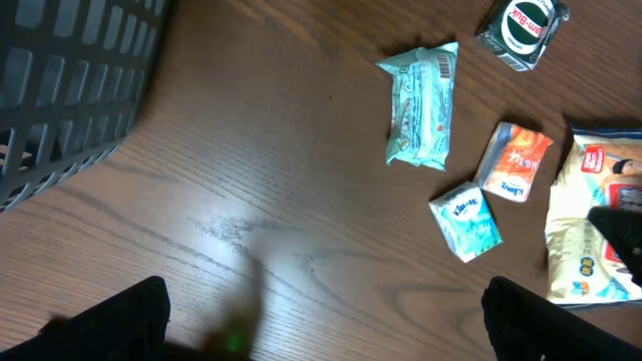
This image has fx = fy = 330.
Operator: Find the left/right offset of the grey basket near column 78, row 44 relative to the tips of the gripper. Answer in metres.
Robot: left by 0.128
Operator: gripper to the teal packet near column 422, row 68 move?? left right up down fwd back
Answer in metres.
Robot: right by 0.091 / up by 0.034 / forward by 0.245
Operator: Along the approach vector, what's the offset from the TCP to the grey basket near column 78, row 44? Answer in metres. Just the number.
Robot: 0.112
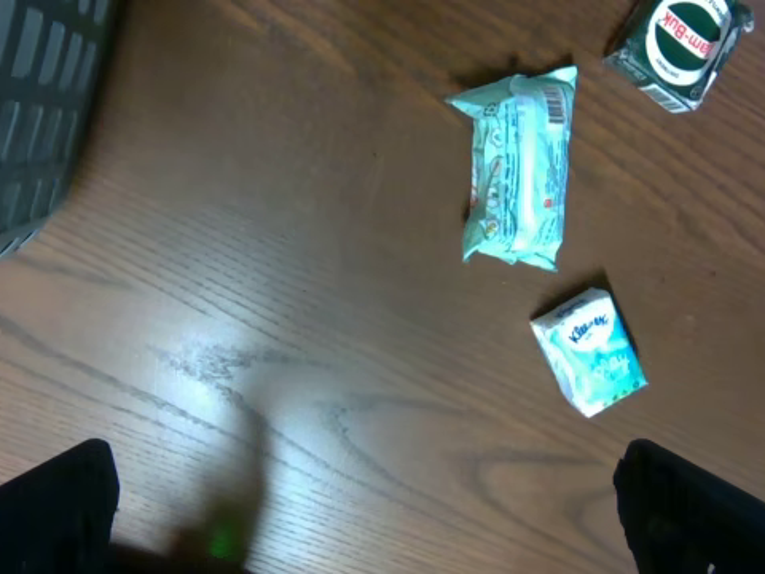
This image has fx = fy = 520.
Operator: Find the left/right offset of the teal packet near column 520, row 109 relative to the tips of the gripper. Answer in metres.
Robot: right by 0.091
Operator: Along the approach vector, what's the offset from the TCP to the teal packet near column 520, row 109? Answer in metres. Just the number.
Robot: 0.244
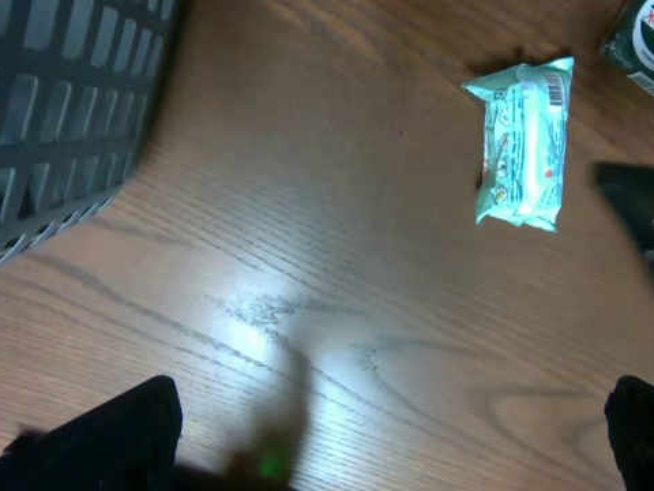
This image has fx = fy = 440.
Operator: Find the left/right offset of the teal packet near column 525, row 93 relative to the tips of the gripper. Answer in metres.
Robot: right by 0.091
Operator: Along the approach vector, what's the offset from the TCP to the teal packet near column 525, row 93? Answer in metres. Just the number.
Robot: 0.244
